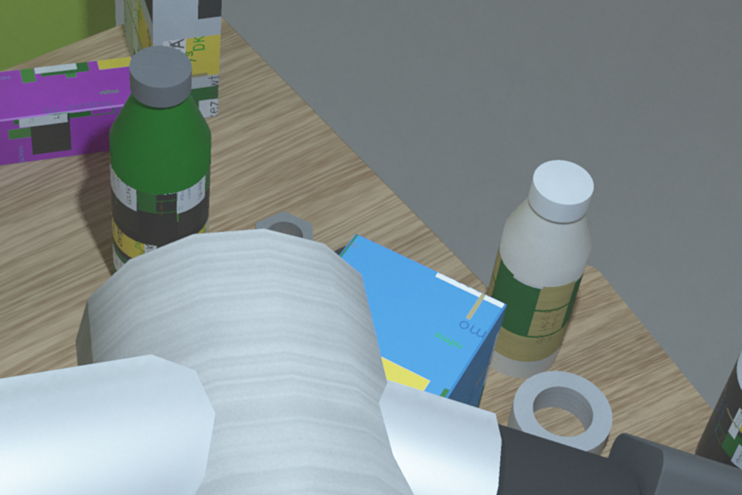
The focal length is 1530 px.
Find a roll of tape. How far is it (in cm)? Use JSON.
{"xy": [568, 399], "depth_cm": 81.8}
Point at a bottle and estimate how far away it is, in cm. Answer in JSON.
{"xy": [158, 158], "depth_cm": 75.6}
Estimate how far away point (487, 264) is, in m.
1.942
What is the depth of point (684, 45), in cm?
226.7
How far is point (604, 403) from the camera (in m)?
0.807
